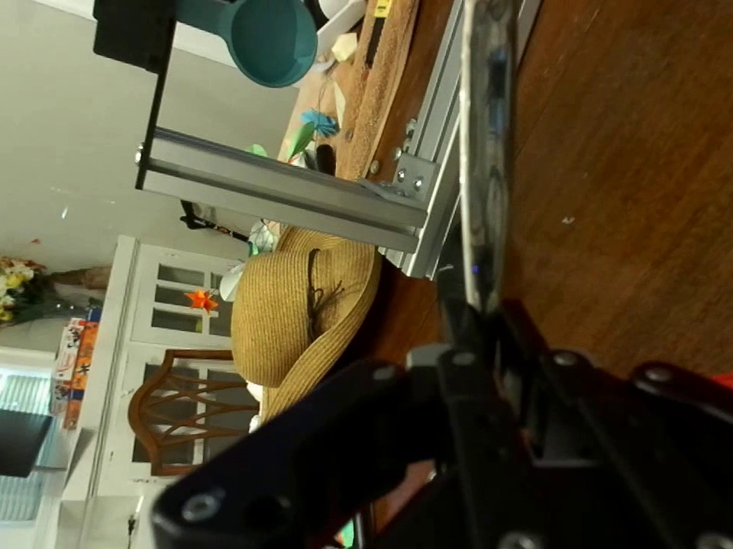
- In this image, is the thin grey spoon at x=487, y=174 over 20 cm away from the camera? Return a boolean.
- false
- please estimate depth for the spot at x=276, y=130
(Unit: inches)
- 79.1 in
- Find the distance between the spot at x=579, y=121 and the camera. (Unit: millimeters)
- 383 mm
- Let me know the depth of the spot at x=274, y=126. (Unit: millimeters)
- 1995 mm
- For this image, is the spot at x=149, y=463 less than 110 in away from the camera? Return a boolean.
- true
